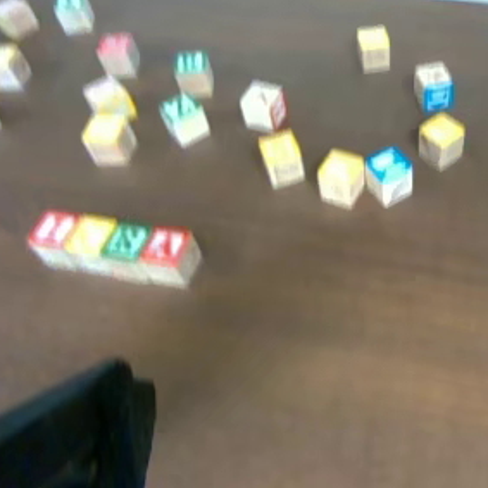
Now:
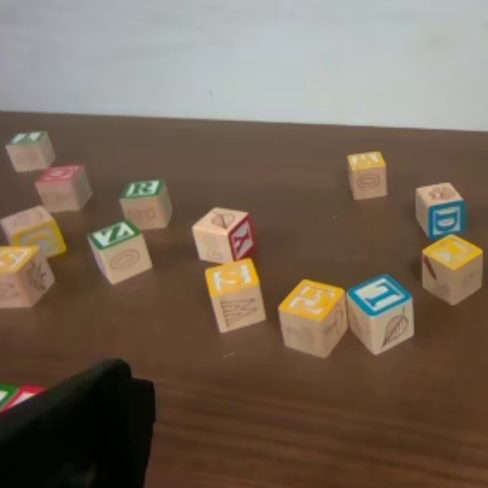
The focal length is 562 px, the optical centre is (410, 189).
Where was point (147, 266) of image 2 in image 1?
[205, 129]
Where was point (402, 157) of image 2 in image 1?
[401, 28]
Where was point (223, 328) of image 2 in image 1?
[275, 184]
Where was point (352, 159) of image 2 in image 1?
[361, 35]
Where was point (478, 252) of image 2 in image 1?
[462, 132]
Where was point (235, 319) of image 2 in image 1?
[284, 178]
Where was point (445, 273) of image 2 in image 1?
[436, 149]
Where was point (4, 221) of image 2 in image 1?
[86, 91]
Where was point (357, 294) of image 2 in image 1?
[373, 165]
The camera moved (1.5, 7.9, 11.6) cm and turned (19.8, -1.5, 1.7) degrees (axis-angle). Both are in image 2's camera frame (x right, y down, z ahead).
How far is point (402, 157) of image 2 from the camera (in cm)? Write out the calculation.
In image 1: (401, 28)
Lens distortion: small
With the camera's turn undone = (401, 28) rotated by (-19.8, 1.5, -1.7) degrees = (414, 227)
Parallax in y = 227 - 157 = 70 px
Pixels from centre = 227 - 189 = 38 px
Depth = (focal length * move down - pixels from centre * move ahead) / parallax = (562 * 7.9 - 38 * 11.6) / 70 = (4439.8 - 440.8) / 70 = 3999 / 70 = 57.1 cm
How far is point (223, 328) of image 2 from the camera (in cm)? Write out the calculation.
In image 1: (275, 184)
Lens distortion: small
With the camera's turn undone = (275, 184) rotated by (-19.8, 1.5, -1.7) degrees = (286, 389)
Parallax in x = 286 - 223 = 63 px
Pixels from centre = 286 - 410 = -124 px
Depth = (focal length * move right - pixels from centre * move ahead) / parallax = (562 * 1.5 - (-124) * 11.6) / 63 = (843 - (-1438.4)) / 63 = 2281.4 / 63 = 36.2 cm
